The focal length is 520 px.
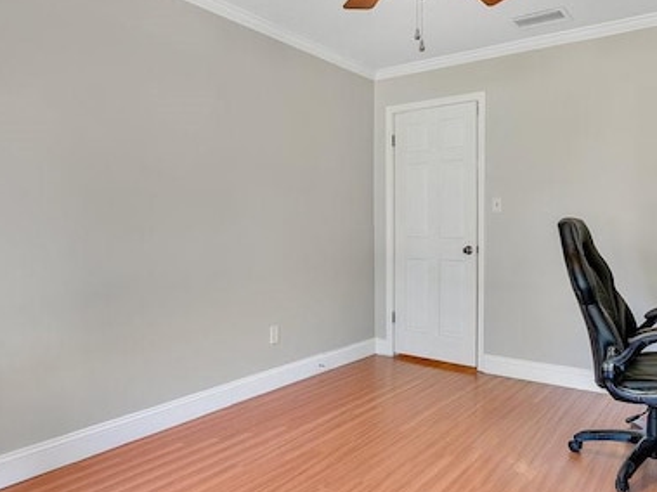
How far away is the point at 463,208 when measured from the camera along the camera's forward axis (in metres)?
3.95

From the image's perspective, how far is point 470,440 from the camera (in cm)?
265

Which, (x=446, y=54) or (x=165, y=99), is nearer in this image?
(x=165, y=99)

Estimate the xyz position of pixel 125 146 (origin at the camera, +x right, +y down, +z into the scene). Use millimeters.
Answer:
(-1020, -512, 2815)

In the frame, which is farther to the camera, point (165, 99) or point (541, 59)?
point (541, 59)

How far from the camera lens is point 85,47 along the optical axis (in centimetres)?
266

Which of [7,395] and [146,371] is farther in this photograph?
[146,371]

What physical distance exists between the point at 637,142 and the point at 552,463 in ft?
6.84

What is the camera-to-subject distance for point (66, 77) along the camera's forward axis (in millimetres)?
2594

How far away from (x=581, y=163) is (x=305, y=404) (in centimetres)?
243

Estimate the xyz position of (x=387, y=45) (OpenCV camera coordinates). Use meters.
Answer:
(0.45, -1.47, 3.79)

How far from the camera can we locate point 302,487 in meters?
2.27

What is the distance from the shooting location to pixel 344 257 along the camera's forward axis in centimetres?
419

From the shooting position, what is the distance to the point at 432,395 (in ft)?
11.1

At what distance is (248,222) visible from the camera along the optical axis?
3.44m

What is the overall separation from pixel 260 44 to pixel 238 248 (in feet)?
4.44

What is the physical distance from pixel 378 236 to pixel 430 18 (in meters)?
1.87

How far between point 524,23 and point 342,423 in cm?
275

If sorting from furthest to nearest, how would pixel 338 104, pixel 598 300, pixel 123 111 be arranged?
1. pixel 338 104
2. pixel 123 111
3. pixel 598 300

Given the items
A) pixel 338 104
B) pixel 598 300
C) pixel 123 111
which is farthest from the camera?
pixel 338 104

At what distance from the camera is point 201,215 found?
316cm

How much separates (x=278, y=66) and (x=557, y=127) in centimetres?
198

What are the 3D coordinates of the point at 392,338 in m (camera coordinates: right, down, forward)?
(0.57, 0.80, 4.43)
